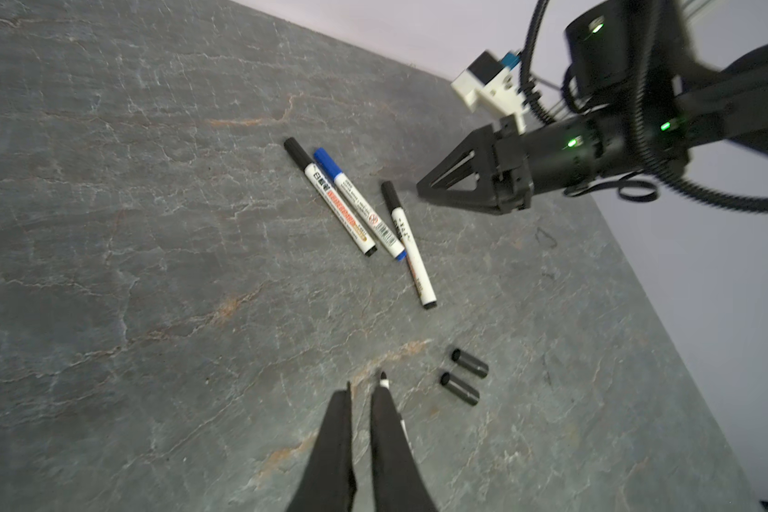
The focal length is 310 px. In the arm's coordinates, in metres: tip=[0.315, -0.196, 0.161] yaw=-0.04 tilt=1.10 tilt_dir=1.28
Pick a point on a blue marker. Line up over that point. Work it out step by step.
Blue marker: at (373, 221)
Spot straight below the gripper: (253, 431)
Gap right in the image ~ 0.088 m
Gap up in the image ~ 0.173 m
Image right, in the arm's axes = (cos(yaw), sin(yaw)) = (cos(-0.04), sin(-0.04)) = (0.999, -0.040)
Image up, in the arm's axes = (-sin(yaw), cos(yaw)) = (0.040, 0.999)
Move = gap right * image right + gap up * image up = 0.088 * (0.999, -0.040) + 0.173 * (0.040, 0.999) = (0.095, 0.169) m
Target = tip + move = (0.315, -0.196) + (0.095, 0.169) = (0.410, -0.027) m
Length of the move = sqrt(0.095**2 + 0.169**2) = 0.194 m
Lined up already (within 0.02 m)? 0.194 >= 0.02, so no
